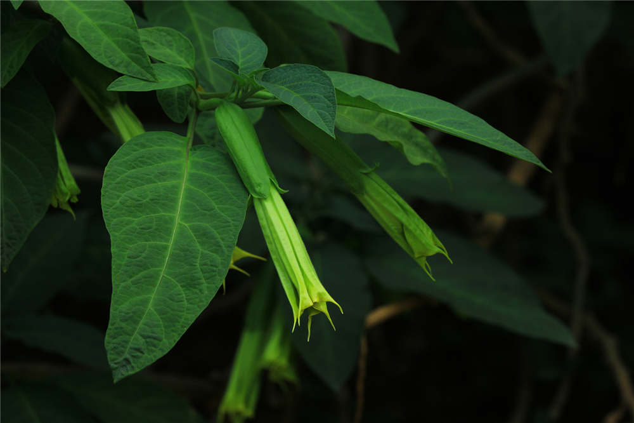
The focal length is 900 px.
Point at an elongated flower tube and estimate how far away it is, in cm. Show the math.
Position in the image: (274, 216)
Endpoints: (224, 101), (333, 326)
Size in pixels = sqrt((333 - 224)^2 + (326 - 101)^2) = 250 px
True size: about 15.3 cm
Distance from the camera = focal length * true size / size in pixels = 900 * 15.3 / 250 = 55.1 cm
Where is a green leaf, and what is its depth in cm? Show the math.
Position in the image: (166, 241)
Endpoints: (137, 370), (185, 138)
Size in pixels = sqrt((185 - 137)^2 + (370 - 138)^2) = 237 px
True size: about 13.7 cm
Distance from the camera = focal length * true size / size in pixels = 900 * 13.7 / 237 = 52.0 cm
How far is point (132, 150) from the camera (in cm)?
54.4
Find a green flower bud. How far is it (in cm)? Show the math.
Position in the image: (368, 189)
Endpoints: (279, 107), (451, 260)
Size in pixels = sqrt((451 - 279)^2 + (260 - 107)^2) = 230 px
True size: about 15.1 cm
Distance from the camera = focal length * true size / size in pixels = 900 * 15.1 / 230 = 59.1 cm
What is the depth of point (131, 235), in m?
0.51
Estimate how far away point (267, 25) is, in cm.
79.1
